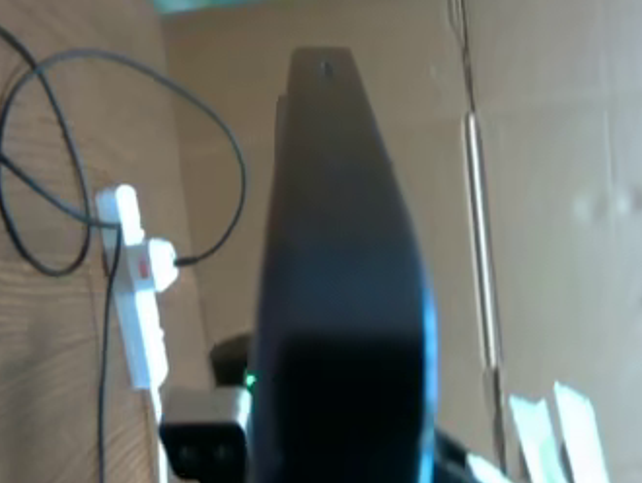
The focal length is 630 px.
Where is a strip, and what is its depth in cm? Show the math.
Pixel: (135, 310)
Edge pixels: (128, 185), (163, 381)
Span in pixels = sqrt((163 - 128)^2 + (381 - 185)^2) = 199 px
True span ≈ 20.8 cm
Distance = focal length * true span / span in pixels = 630 * 20.8 / 199 = 65.8 cm
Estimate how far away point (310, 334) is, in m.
0.046
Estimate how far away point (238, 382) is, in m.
0.361
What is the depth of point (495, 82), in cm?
90.9
